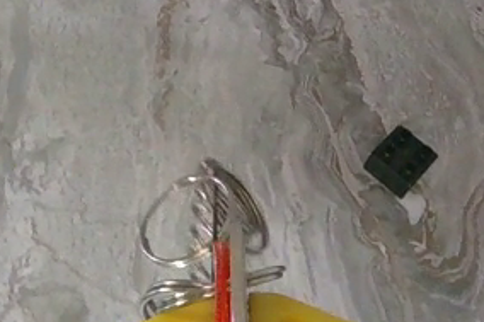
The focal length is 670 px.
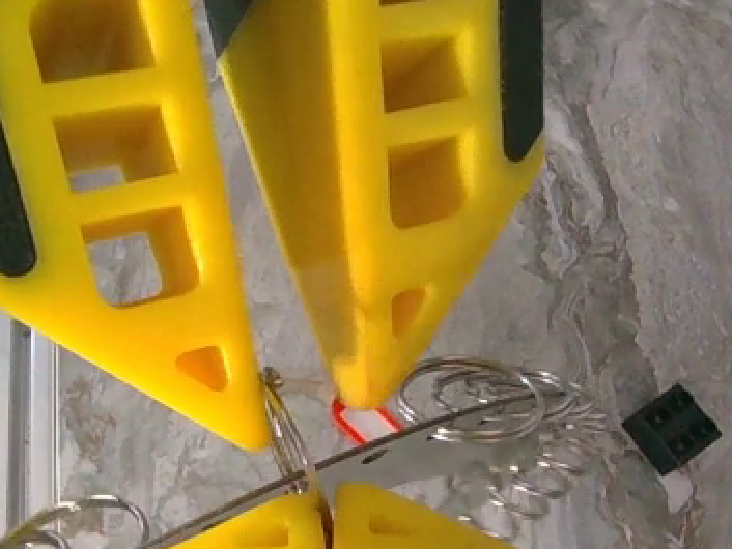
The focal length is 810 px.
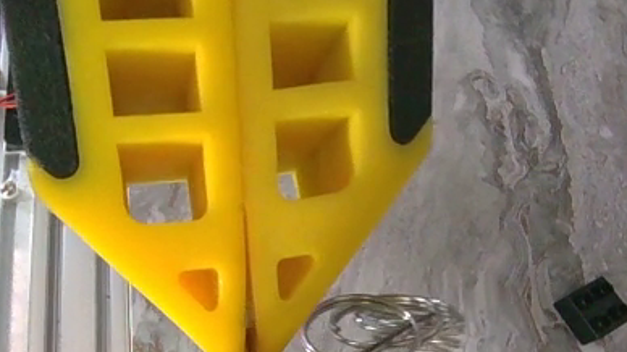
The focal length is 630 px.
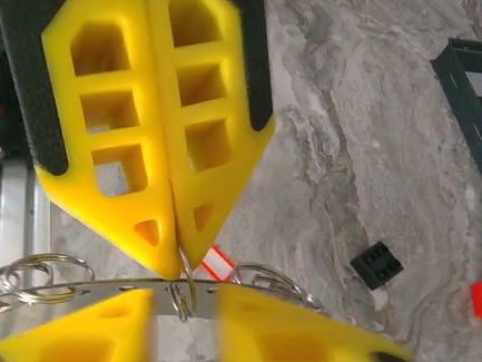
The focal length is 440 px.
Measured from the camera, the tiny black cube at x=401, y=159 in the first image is 41.0 cm away.
